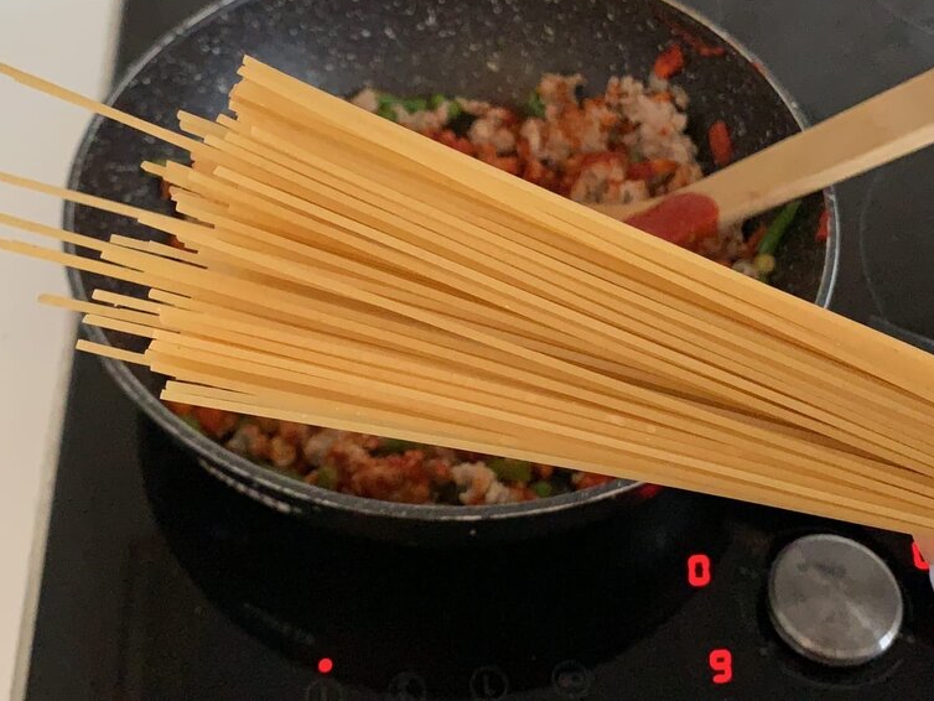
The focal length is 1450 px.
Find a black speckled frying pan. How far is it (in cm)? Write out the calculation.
Position in the image: (427, 55)
Edge pixels: (71, 274), (750, 55)
Size in pixels = sqrt((750 - 71)**2 + (274 - 55)**2) = 713 px
True size ~ 23.5 cm
Distance = focal length * true size / size in pixels = 1450 * 23.5 / 713 = 47.8 cm
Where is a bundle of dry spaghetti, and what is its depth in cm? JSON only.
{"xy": [530, 330], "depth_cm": 29.7}
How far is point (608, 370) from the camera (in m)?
0.302
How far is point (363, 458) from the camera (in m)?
0.418
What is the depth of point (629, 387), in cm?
30.0
